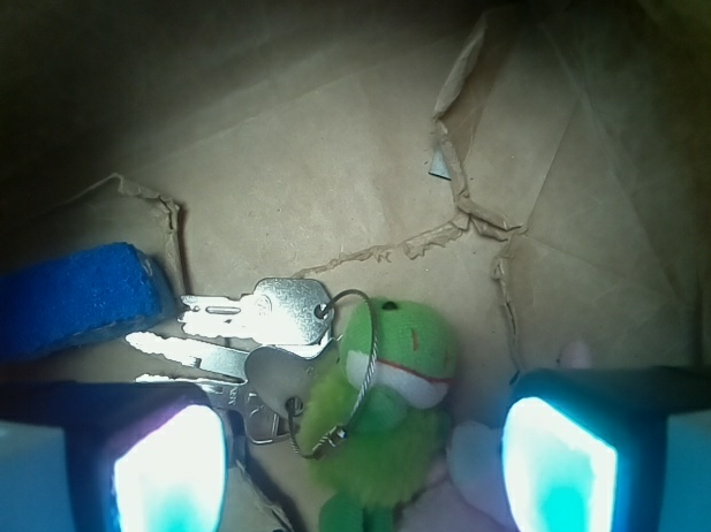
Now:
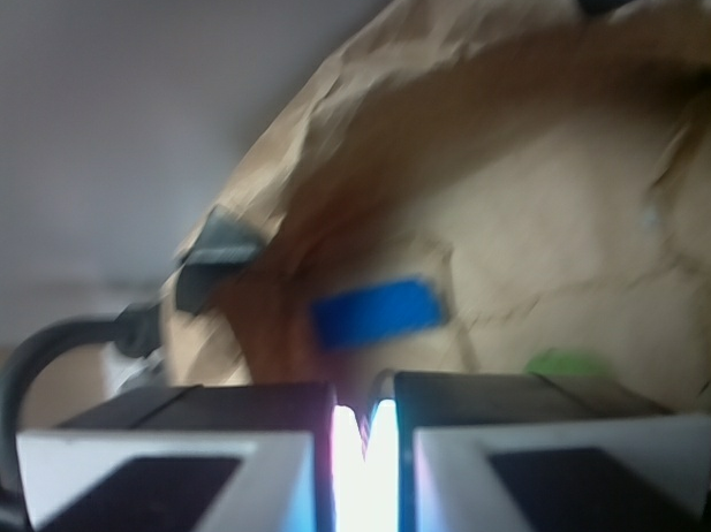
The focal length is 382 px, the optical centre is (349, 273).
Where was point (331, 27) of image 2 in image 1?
out of view
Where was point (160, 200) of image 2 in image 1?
out of view
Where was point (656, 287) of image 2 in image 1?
[445, 256]
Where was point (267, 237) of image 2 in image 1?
moved
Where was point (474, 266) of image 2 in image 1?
[217, 234]
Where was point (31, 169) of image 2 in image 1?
out of view
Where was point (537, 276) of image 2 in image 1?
[301, 247]
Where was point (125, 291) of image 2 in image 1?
out of view
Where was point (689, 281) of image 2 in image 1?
[485, 248]
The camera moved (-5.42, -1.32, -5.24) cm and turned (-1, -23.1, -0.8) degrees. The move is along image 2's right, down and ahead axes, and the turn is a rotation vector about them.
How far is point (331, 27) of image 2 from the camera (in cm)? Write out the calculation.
In image 1: out of view, so can't triangulate
Estimated depth ≈ 16.3 cm
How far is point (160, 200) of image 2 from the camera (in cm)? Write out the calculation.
In image 1: out of view, so can't triangulate
Estimated depth ≈ 22.5 cm
